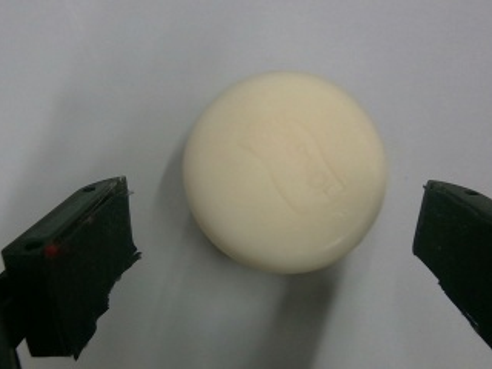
### How far away does the smooth cream ball at 285,157 sit from the point where this was shot?
a: 10 centimetres
b: 17 centimetres
c: 6 centimetres
d: 3 centimetres
a

### How far should the jaws open to grab the smooth cream ball at 285,157?
a: 6 centimetres
b: 9 centimetres
a

